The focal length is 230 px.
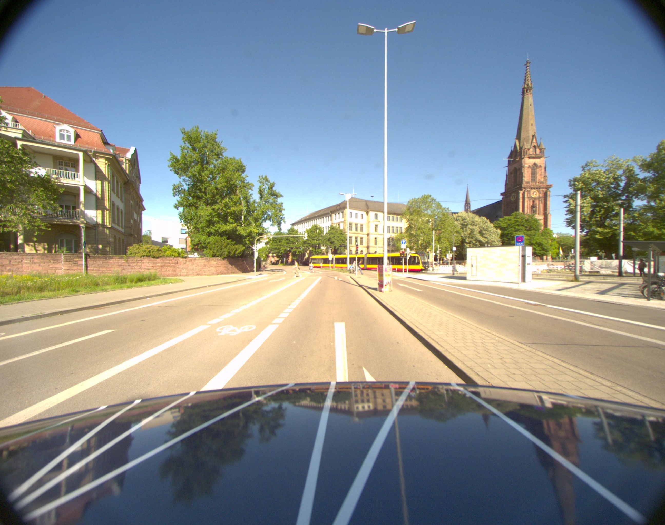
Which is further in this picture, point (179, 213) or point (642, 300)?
point (179, 213)

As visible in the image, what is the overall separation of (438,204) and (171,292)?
217 ft

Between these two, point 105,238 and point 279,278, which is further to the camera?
point 105,238

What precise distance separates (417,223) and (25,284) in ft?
227

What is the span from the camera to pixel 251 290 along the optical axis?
1496cm

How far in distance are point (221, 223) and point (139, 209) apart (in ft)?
93.8

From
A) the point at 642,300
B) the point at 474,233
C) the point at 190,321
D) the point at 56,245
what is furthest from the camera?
the point at 474,233

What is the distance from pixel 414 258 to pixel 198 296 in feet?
107

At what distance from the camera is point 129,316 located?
26.4 ft

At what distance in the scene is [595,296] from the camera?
38.0 feet

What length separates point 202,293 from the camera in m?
14.3

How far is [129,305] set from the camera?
10.3 meters

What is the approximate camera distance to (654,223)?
34.6m

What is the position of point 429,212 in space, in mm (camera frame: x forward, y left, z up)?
(62352, -25415, 13981)

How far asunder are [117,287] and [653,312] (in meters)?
24.3

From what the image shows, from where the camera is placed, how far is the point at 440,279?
21.9 metres

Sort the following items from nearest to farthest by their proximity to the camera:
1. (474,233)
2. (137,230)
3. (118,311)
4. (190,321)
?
(190,321)
(118,311)
(137,230)
(474,233)

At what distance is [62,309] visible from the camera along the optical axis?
347 inches

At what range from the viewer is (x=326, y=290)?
14324 mm

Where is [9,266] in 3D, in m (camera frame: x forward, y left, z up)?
(17.59, 24.45, -0.15)

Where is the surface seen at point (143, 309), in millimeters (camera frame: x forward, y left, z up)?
(9379, 7627, -1770)

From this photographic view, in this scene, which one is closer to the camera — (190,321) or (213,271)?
(190,321)

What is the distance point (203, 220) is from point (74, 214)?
12.9 meters
